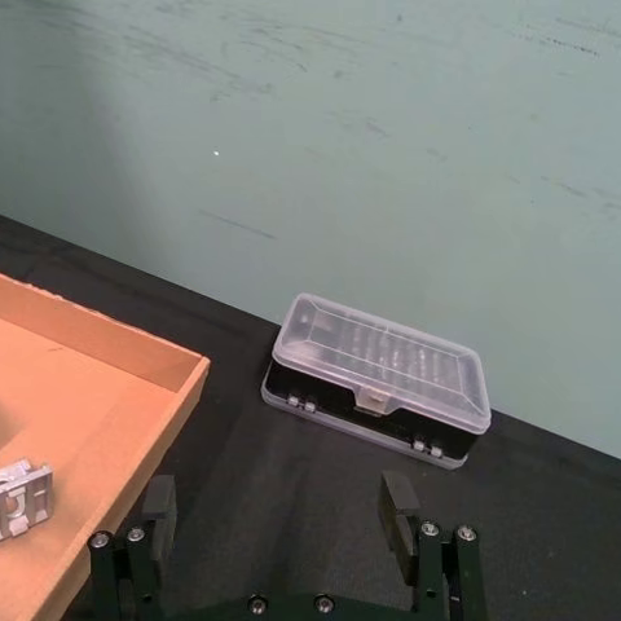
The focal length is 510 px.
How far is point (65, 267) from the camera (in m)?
0.465
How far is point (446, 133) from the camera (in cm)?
58.0
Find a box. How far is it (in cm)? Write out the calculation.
Location: (397, 387)
Opposite edges: (276, 344), (489, 419)
Apparent size = √((489 - 276)² + (419 - 344)²) = 226 px
Actual size ≈ 15.2 cm
Depth = focal length × actual size / apparent size = 510 × 15.2 / 226 = 34.3 cm
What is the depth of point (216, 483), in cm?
31.4
